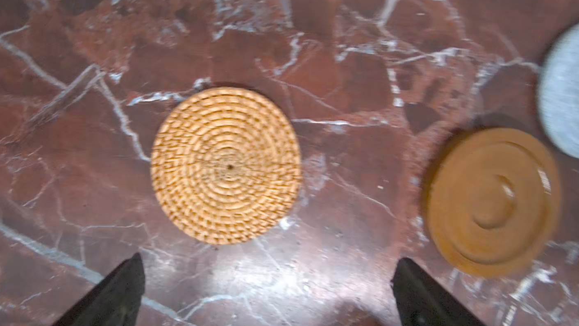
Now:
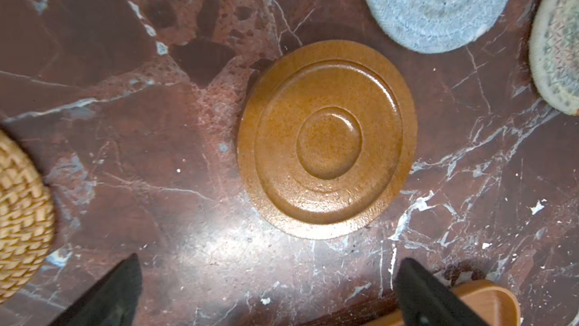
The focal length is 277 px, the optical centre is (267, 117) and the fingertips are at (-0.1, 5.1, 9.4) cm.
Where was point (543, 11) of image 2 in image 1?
out of view
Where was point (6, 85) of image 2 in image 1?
[303, 99]
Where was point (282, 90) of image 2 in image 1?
[474, 152]
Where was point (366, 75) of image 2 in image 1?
[531, 160]
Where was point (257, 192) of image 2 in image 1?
[435, 220]
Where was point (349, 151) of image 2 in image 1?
[502, 212]
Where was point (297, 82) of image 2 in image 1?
[485, 150]
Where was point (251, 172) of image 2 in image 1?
[436, 204]
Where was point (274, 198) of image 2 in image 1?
[443, 229]
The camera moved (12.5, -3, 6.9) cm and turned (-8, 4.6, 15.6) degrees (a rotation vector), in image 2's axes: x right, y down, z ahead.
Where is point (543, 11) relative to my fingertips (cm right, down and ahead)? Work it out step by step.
Same point in image 1: out of view, so can't triangulate
Estimated depth ≈ 17.5 cm
Right of the camera ≈ 17.5 cm
Down from the camera ≈ -6.3 cm
Offset = (right, down, depth) - fingertips = (17.5, -6.3, 17.5) - (-0.1, 5.1, 9.4) = (17.6, -11.4, 8.1) cm
If I closed now, would that point be between the fingertips? no
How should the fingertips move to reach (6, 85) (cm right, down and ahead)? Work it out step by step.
Same point in image 1: (303, 99)
Lens distortion: small
Corrected for the turn = (303, 99) rotated by (8, -4.6, -15.6) degrees = (270, 54)
Shift in x = 270 - 6 = 264 px
Pixels from centre = 270 - 267 = 3 px
Depth = (focal length · move right - pixels from centre · move ahead) / shift = (277 · 12.5 - 3 · 6.9) / 264 = (3462.5 - 20.7) / 264 = 3441.8 / 264 = 13.0 cm
Right of the camera = (x - centre x) · depth / focal length = (6 - 267) · 13.0 / 277 = -12.2 cm
Down from the camera = (y - centre y) · depth / focal length = (85 - 117) · 13.0 / 277 = -1.5 cm
Offset = (right, down, depth) - fingertips = (-12.2, -1.5, 13.0) - (-0.1, 5.1, 9.4) = (-12.1, -6.6, 3.6) cm
If I closed now, would that point be between the fingertips? no
